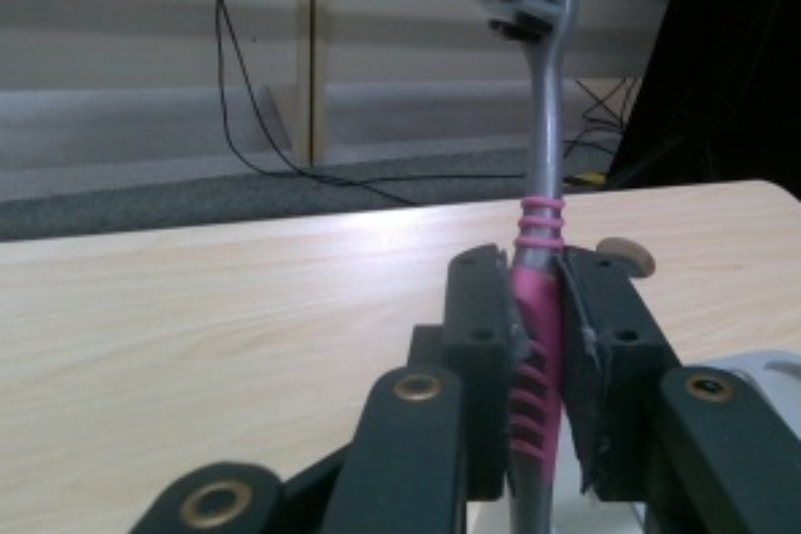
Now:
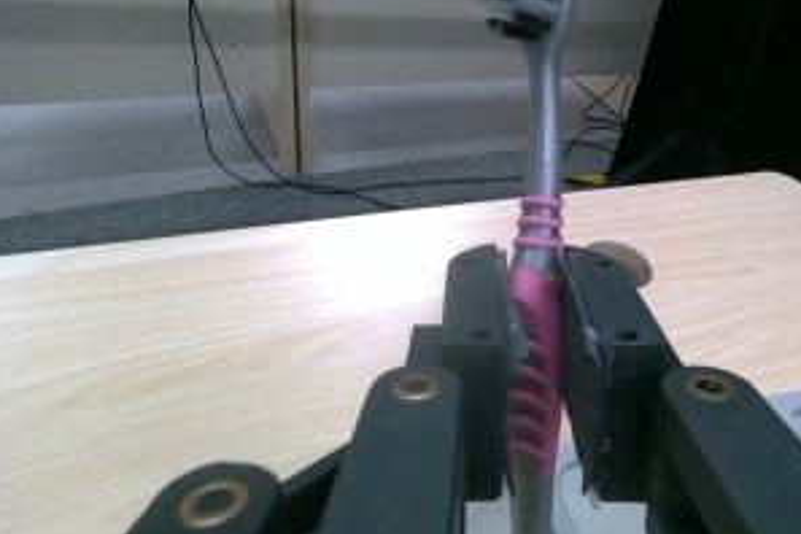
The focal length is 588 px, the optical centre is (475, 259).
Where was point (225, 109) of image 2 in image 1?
[241, 100]
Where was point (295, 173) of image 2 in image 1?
[307, 164]
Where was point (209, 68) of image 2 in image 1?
[230, 61]
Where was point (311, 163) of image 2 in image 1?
[323, 154]
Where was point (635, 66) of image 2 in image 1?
[637, 70]
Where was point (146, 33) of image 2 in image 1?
[174, 26]
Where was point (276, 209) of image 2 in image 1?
[289, 197]
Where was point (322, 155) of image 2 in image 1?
[333, 147]
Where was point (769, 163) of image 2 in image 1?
[761, 169]
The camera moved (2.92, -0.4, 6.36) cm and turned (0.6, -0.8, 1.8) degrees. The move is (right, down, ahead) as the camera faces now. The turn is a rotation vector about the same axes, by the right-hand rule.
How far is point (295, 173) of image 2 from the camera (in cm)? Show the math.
In image 1: (307, 164)
Lens distortion: small
Without the rotation = (307, 164) rotated by (-0.6, 0.8, -1.8) degrees = (313, 176)
Shift in x = 313 - 295 = 18 px
Pixels from centre = 313 - 475 = -162 px
Depth = (focal length * move right - pixels from centre * move ahead) / shift = (588 * 2.92 - (-162) * 6.36) / 18 = (1716.96 - (-1030.32)) / 18 = 2747.28 / 18 = 152.6 cm
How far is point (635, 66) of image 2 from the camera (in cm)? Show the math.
In image 1: (637, 70)
Lens distortion: small
Without the rotation = (637, 70) rotated by (-0.6, 0.8, -1.8) degrees = (639, 71)
Shift in y = 71 - 66 = 5 px, too small to triangulate
Depth: about 174.7 cm
